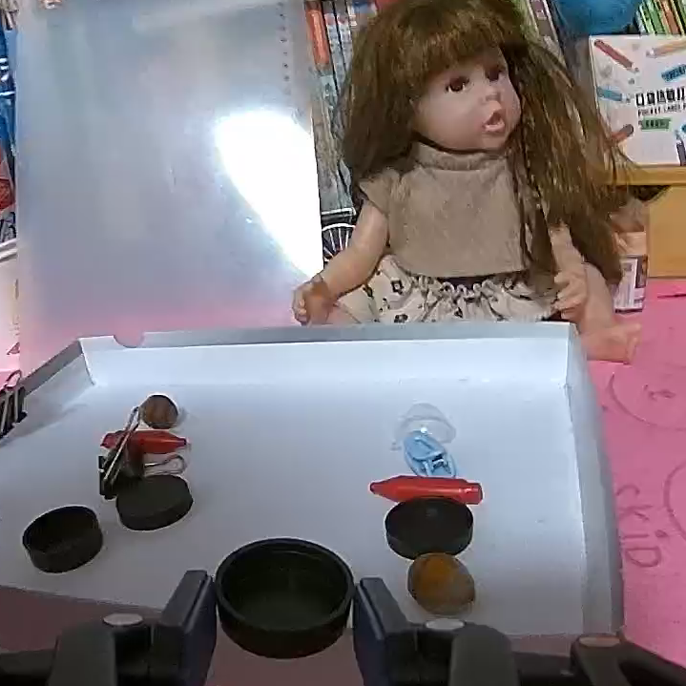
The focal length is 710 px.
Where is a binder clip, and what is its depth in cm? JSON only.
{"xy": [117, 461], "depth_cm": 32.8}
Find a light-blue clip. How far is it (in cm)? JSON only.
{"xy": [427, 451], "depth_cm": 30.7}
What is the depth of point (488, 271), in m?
0.418
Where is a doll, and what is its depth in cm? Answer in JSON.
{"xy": [468, 192], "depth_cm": 40.5}
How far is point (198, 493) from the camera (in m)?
0.317
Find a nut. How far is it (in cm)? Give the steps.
Location: (442, 580)
Edge pixels: (406, 584), (474, 584)
Apparent size = 474 − 406 = 68 px
Actual size ≈ 2.3 cm
Distance = focal length × actual size / apparent size = 710 × 2.3 / 68 = 24.0 cm
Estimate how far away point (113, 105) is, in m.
0.475
